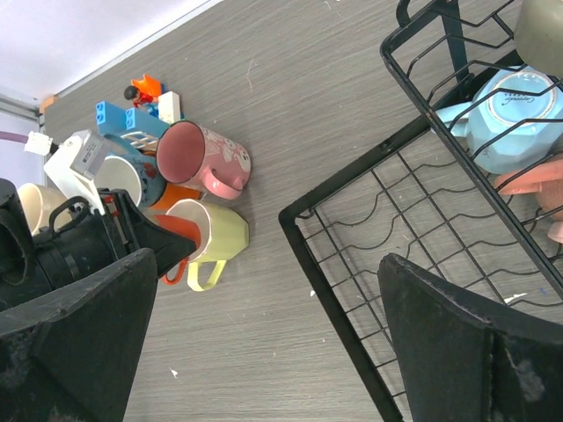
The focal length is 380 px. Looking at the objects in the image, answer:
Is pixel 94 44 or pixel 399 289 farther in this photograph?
pixel 94 44

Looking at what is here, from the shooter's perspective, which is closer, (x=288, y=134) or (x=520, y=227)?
(x=520, y=227)

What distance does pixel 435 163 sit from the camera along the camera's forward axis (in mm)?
442

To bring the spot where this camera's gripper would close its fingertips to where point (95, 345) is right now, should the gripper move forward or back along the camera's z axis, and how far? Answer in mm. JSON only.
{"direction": "back", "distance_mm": 52}

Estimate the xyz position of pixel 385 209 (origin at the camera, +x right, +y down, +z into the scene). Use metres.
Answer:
(0.126, -0.001, 0.465)

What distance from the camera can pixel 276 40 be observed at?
59.1cm

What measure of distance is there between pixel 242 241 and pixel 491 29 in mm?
407

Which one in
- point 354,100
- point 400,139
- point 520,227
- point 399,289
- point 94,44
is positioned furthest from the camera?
point 94,44

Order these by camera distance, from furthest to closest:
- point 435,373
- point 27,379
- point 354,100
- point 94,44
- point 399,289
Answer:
point 94,44, point 354,100, point 399,289, point 435,373, point 27,379

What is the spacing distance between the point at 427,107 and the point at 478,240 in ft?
0.78

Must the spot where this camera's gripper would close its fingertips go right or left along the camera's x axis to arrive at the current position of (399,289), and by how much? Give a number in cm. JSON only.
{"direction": "right", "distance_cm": 4.5}

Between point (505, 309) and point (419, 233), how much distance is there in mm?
368

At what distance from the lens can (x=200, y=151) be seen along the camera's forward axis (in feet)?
1.60

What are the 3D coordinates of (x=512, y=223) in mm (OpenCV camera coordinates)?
(125, 7, 207)

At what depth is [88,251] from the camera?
0.33 m

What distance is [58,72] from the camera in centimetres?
80.7

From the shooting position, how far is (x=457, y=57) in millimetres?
320

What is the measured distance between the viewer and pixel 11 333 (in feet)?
0.23

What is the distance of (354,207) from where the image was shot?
1.586ft

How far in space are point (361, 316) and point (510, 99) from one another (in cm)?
28.0

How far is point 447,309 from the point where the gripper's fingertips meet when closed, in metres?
0.07

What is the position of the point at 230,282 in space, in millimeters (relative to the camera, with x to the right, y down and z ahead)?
(-79, 110, 579)

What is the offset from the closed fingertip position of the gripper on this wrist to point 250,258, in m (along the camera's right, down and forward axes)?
(-0.041, 0.052, 0.419)

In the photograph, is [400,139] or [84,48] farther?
[84,48]

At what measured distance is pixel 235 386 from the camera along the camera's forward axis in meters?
0.55

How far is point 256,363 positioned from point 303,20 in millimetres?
511

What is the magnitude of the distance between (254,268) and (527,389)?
0.51 m
